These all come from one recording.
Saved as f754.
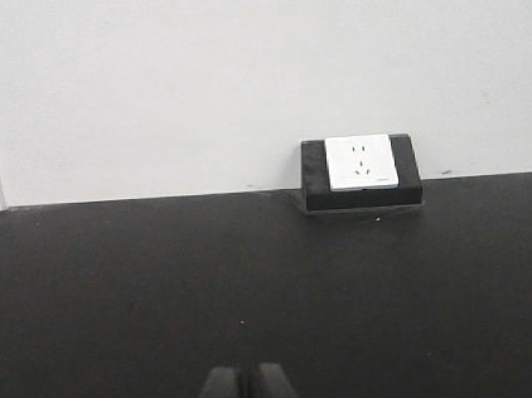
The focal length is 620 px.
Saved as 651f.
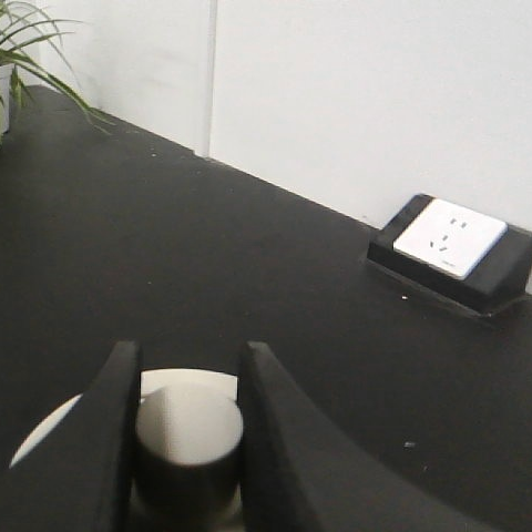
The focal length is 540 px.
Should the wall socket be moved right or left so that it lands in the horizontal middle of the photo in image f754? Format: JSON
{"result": "left"}
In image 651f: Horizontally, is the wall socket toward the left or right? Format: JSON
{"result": "right"}
